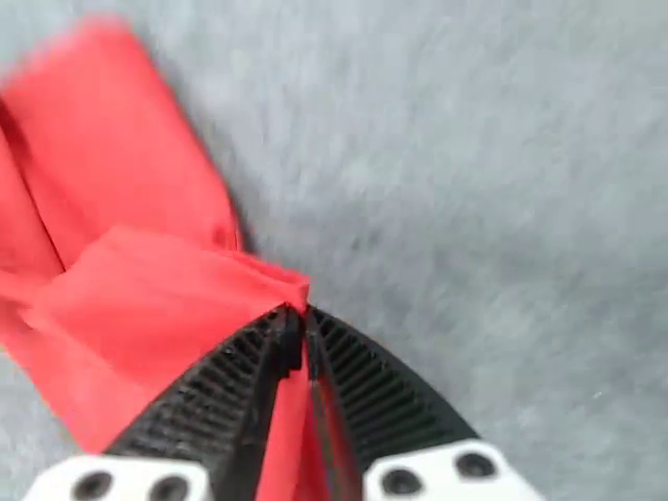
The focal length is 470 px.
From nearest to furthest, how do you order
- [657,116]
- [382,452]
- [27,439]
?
[382,452]
[657,116]
[27,439]

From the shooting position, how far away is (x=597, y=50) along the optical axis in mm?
215

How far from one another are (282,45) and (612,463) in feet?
0.825

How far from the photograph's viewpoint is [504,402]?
0.717 feet

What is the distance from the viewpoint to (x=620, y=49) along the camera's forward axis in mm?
213

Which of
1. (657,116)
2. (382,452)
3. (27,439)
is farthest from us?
(27,439)

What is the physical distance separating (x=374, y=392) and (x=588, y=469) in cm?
17.0

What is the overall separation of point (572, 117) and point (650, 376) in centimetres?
11.9

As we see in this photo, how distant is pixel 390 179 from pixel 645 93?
11.7 centimetres

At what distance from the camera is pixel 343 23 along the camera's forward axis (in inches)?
9.41

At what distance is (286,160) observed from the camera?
24.3cm

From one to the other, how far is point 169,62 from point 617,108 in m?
0.223

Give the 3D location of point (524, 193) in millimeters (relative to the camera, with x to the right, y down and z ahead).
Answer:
(91, -23, 220)

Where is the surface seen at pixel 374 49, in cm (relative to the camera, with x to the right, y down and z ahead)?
(2.3, -9.7, 23.6)

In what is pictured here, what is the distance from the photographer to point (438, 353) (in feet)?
0.739

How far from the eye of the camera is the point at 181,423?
0.088 meters

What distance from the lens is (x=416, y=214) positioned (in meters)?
0.229

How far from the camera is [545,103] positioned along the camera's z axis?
0.219 metres

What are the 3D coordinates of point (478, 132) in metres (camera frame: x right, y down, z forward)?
(0.071, -0.053, 0.224)

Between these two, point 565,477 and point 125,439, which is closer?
point 125,439

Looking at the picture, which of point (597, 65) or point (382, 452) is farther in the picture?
point (597, 65)
